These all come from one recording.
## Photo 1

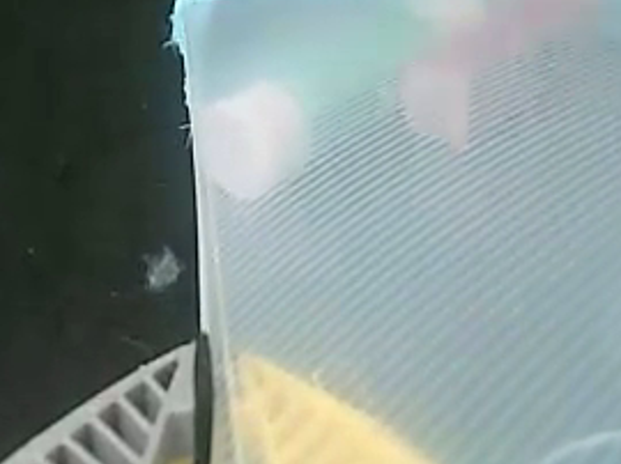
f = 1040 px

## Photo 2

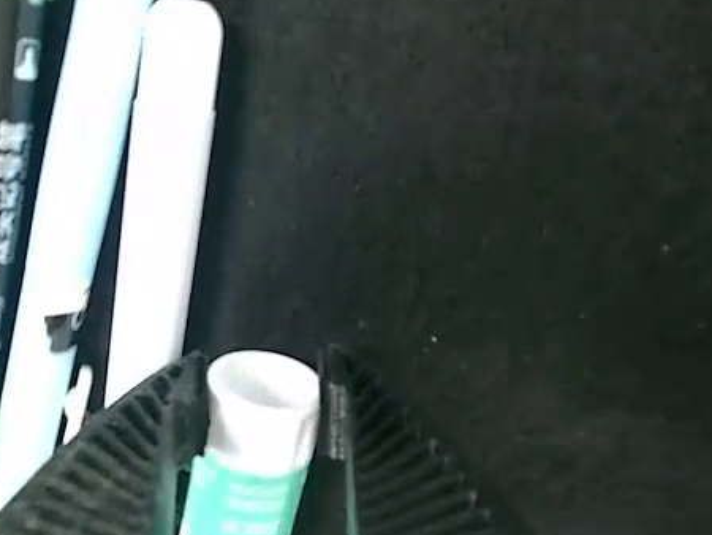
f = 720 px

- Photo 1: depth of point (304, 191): 22.6cm
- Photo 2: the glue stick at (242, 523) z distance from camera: 12.4cm
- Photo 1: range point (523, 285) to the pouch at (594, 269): 1.5cm
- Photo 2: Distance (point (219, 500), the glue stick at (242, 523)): 0.7cm
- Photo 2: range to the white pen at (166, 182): 10.8cm
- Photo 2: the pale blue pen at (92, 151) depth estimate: 10.7cm
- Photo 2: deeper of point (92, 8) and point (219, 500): point (219, 500)
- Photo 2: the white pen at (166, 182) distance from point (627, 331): 8.2cm
